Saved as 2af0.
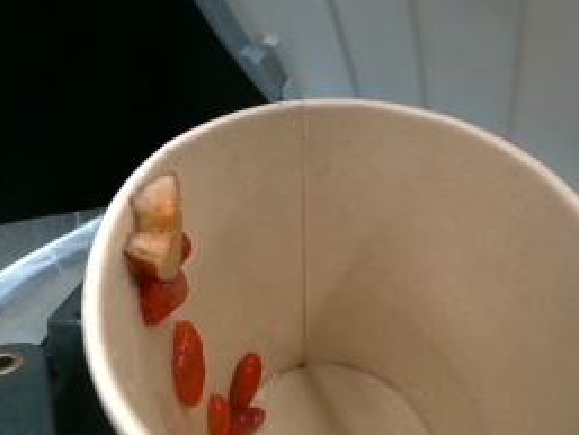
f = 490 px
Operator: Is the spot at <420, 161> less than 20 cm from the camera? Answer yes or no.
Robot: yes
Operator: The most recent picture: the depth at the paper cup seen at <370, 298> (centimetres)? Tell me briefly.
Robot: Looks like 14.7 cm.
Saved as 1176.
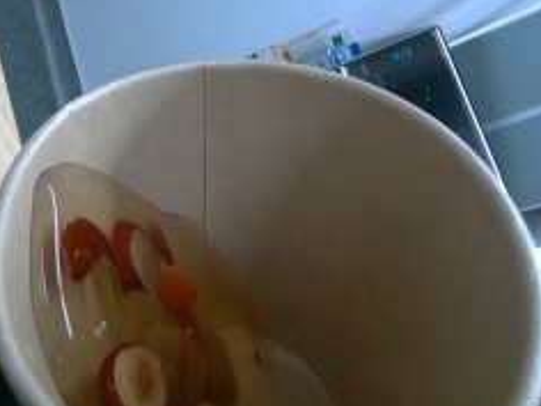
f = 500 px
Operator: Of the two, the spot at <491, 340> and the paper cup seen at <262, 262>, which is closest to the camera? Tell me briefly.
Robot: The spot at <491, 340>.
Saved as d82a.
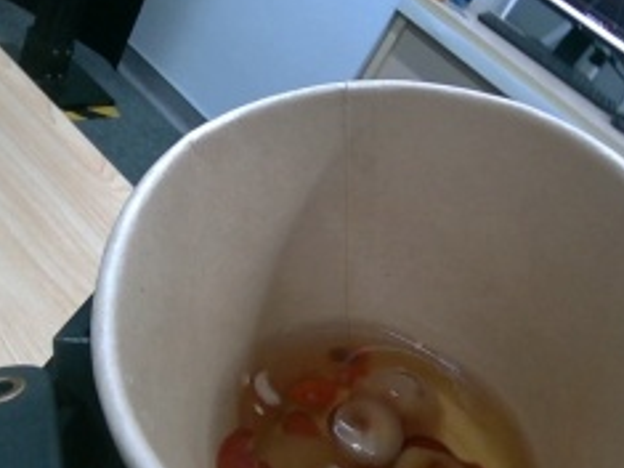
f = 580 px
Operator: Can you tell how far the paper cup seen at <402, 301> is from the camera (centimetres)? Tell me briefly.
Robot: Around 13.2 cm.
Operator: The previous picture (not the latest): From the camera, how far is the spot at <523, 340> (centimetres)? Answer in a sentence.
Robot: I'd say 7.2 cm.
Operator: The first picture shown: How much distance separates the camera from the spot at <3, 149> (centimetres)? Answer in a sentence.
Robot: The depth is 73.9 cm.
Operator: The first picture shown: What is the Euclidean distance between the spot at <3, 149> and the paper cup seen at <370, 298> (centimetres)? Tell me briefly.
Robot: Close to 76.2 cm.
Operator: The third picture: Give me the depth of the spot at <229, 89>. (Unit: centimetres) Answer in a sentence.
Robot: I'd estimate 171.0 cm.
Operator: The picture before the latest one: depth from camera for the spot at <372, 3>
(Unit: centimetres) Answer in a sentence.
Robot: I'd estimate 140.7 cm.
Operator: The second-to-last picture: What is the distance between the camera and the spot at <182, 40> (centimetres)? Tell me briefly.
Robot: Roughly 152.0 cm from the viewpoint.
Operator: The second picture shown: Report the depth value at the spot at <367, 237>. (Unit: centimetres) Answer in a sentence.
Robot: It's roughly 11.0 cm from the lens.
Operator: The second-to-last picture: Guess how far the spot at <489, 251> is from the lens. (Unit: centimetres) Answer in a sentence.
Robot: Its depth is about 8.4 cm.
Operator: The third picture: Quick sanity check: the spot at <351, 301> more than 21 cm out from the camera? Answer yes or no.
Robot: no
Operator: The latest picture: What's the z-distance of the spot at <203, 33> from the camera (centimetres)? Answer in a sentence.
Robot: That's 170.0 cm.
